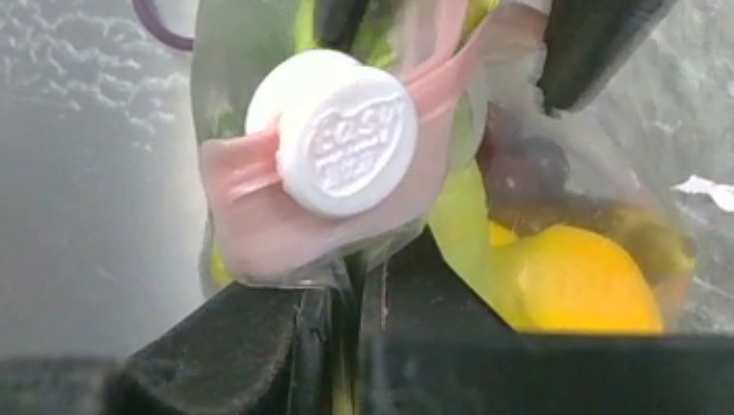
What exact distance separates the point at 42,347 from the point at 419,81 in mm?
440

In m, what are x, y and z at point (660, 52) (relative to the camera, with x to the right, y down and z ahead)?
(0.159, -0.083, 0.474)

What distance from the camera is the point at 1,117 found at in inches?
19.97

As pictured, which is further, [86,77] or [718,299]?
[86,77]

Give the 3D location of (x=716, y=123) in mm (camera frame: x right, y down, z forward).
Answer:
(185, -44, 468)

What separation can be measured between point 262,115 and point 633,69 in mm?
419

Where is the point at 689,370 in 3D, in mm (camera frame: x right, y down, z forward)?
(12, 6, 35)

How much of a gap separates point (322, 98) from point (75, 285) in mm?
435

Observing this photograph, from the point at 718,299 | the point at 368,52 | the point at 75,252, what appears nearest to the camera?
the point at 368,52

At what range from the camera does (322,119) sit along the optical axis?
0.089 metres

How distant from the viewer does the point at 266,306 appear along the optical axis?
9.5 centimetres

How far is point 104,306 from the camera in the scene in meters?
0.491

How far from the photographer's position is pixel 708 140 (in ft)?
1.534

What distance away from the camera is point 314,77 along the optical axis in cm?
9.0

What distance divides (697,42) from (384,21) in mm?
396

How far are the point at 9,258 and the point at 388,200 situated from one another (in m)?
0.446

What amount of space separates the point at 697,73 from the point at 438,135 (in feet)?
1.350

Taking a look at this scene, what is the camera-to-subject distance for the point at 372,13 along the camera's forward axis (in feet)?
0.414

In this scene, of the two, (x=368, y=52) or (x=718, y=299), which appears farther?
(x=718, y=299)

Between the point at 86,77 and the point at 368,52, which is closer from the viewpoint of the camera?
the point at 368,52

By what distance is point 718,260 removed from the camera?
46.2 cm

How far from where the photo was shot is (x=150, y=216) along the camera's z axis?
0.493m

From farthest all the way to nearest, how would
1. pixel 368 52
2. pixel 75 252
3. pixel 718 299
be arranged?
pixel 75 252 → pixel 718 299 → pixel 368 52
